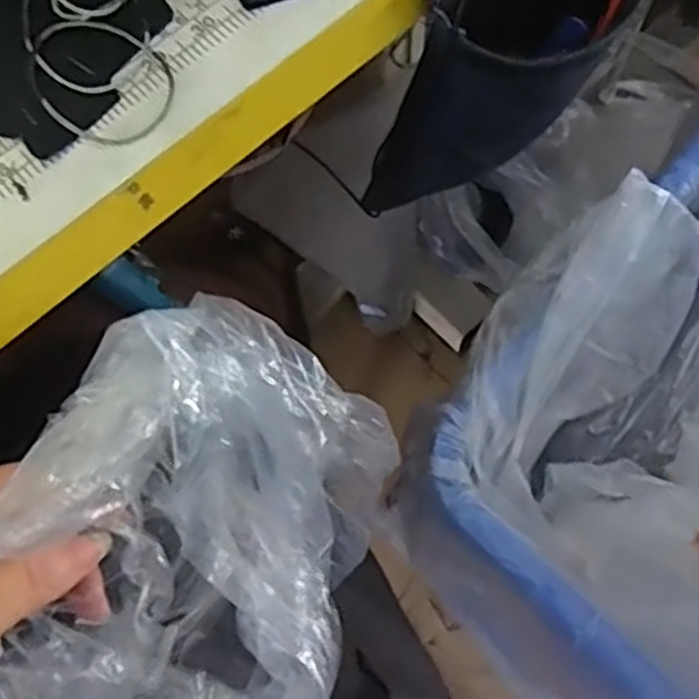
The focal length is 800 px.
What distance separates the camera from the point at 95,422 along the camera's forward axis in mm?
289

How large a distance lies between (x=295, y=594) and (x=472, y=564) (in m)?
0.239

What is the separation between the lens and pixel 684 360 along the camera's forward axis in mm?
506

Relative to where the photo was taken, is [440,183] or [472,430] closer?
[472,430]

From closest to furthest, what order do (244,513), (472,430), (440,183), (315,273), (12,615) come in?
1. (12,615)
2. (244,513)
3. (472,430)
4. (440,183)
5. (315,273)

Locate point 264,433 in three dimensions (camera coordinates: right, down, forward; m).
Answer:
(-0.034, 0.033, 0.320)

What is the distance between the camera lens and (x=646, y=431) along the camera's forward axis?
0.511 meters

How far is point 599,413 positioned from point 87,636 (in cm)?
33.2

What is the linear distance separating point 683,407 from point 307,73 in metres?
0.331

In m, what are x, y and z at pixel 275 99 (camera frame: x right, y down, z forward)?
(-0.031, -0.105, 0.326)

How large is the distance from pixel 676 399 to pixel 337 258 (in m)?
0.385

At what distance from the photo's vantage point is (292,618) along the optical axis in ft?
1.072

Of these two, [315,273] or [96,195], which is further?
[315,273]

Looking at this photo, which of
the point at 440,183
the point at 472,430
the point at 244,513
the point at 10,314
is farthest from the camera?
the point at 440,183

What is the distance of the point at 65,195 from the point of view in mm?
302

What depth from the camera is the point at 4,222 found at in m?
0.300

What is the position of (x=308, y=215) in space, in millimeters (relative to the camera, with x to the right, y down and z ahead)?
(-38, -128, 749)

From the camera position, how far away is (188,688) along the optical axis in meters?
0.349

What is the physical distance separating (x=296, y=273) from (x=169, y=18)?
0.719 m

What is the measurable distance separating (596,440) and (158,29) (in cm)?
36.0

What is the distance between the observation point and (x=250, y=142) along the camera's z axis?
13.25 inches

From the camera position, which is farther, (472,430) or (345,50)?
(472,430)

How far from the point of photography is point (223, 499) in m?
0.356
